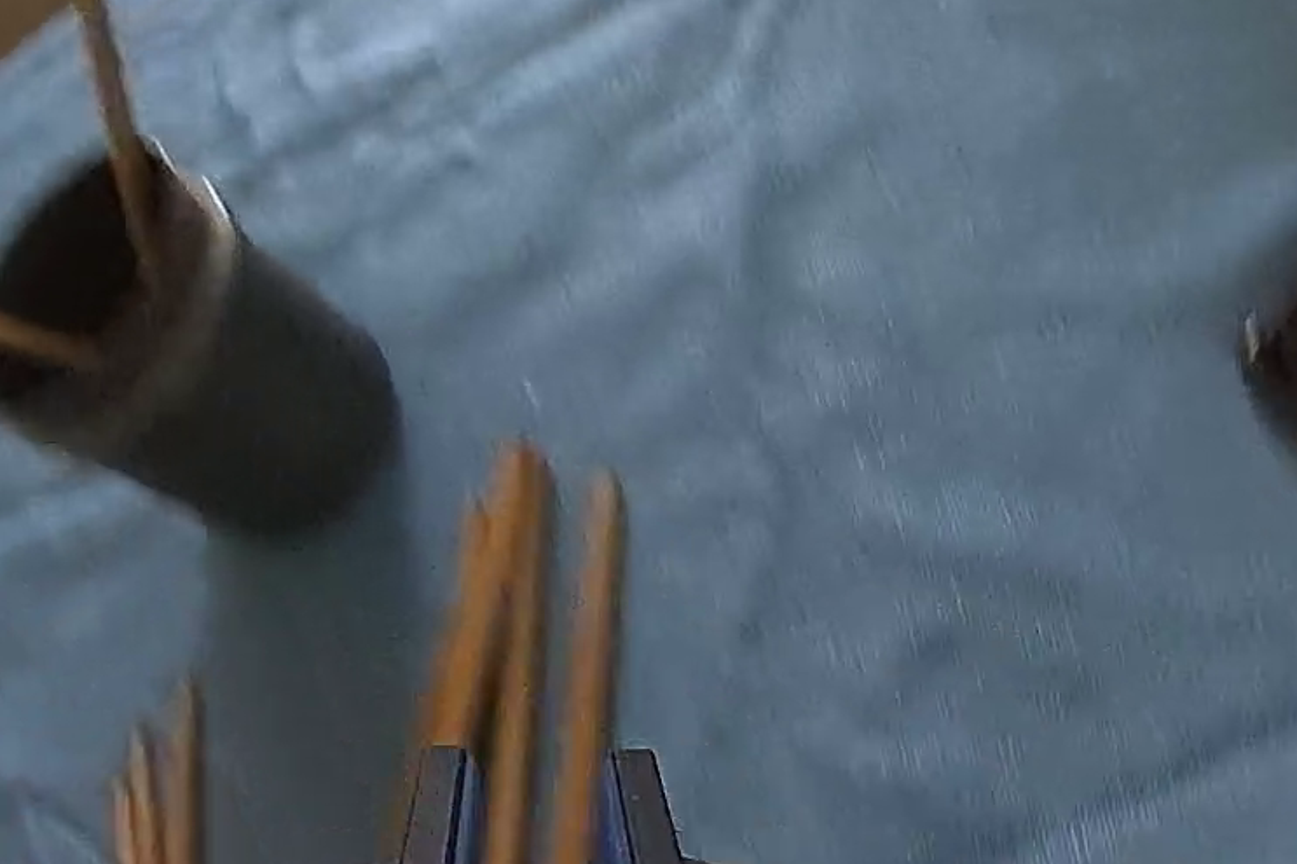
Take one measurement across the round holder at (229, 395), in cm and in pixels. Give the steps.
True size ≈ 6.6 cm
Edge pixels: (121, 471), (260, 249)
Size in pixels = sqrt((260 - 121)^2 + (471 - 249)^2) = 262 px
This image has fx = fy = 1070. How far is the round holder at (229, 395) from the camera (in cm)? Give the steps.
Distance = focal length * true size / size in pixels = 1070 * 6.6 / 262 = 27.0 cm
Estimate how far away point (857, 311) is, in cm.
26.0
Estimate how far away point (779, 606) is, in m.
0.245
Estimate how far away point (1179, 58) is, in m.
0.238
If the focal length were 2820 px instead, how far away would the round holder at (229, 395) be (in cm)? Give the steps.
Distance = focal length * true size / size in pixels = 2820 * 6.6 / 262 = 71.0 cm
